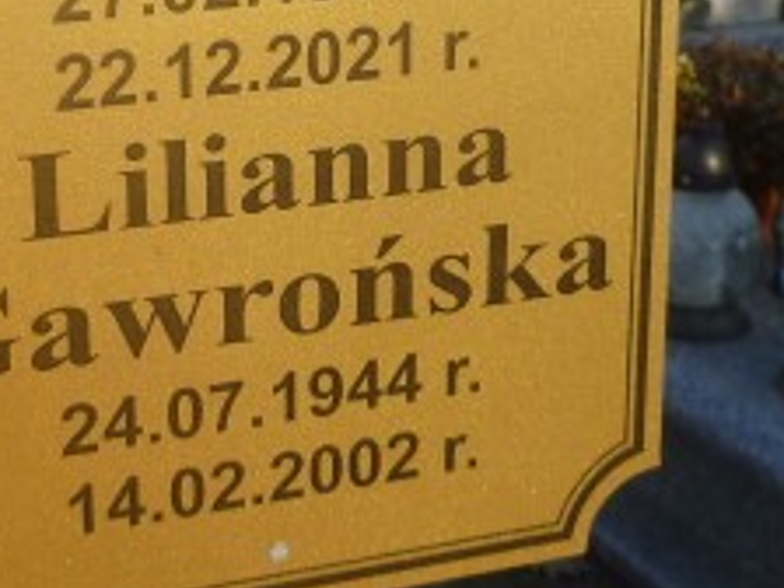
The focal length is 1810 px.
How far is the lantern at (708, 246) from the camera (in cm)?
241.0
